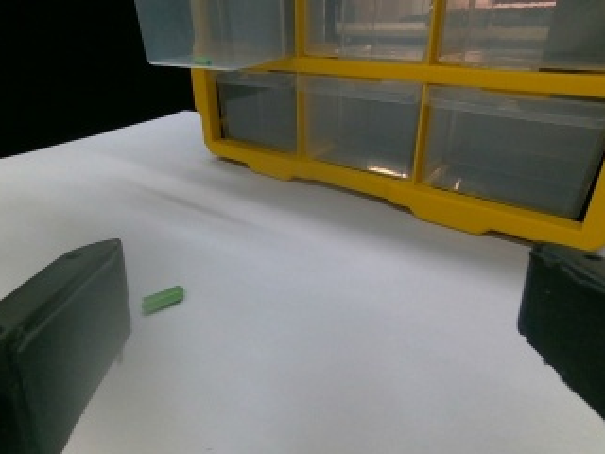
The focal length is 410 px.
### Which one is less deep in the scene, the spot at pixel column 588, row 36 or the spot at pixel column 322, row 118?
The spot at pixel column 588, row 36

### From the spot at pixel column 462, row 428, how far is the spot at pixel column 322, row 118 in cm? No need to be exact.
28 cm

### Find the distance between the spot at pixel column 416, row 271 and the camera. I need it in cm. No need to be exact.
28 cm

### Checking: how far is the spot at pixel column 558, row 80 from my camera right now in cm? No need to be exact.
25 cm

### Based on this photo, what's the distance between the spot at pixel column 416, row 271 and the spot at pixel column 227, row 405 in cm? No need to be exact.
15 cm

